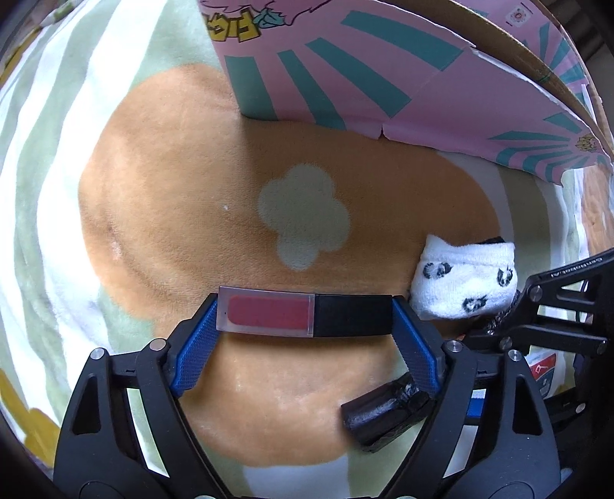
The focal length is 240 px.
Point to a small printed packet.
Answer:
(543, 372)

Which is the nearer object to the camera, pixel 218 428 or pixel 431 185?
pixel 218 428

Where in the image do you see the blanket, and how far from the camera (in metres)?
(173,192), 0.115 metres

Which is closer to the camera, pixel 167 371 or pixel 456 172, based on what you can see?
pixel 167 371

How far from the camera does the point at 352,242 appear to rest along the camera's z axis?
0.126 metres

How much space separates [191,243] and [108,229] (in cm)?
6.0

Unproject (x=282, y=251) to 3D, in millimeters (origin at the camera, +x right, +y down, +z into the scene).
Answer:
(-11, 3, 120)

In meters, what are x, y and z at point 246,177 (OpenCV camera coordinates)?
(-0.032, -0.038, 0.124)

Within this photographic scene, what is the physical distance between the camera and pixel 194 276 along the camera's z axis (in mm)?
111

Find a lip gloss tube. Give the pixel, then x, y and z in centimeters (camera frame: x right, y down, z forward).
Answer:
(269, 313), at (-1.7, 3.1, 10.6)

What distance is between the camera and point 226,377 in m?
0.106

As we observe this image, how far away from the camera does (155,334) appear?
102mm

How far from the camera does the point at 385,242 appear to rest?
0.423 feet

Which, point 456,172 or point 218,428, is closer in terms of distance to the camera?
point 218,428

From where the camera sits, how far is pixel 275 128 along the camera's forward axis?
13.1 cm

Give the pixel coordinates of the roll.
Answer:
(380, 415)

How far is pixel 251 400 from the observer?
105 mm

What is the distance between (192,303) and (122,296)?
0.149 feet

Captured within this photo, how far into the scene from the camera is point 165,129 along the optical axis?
12.0 cm

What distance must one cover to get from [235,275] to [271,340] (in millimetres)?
38
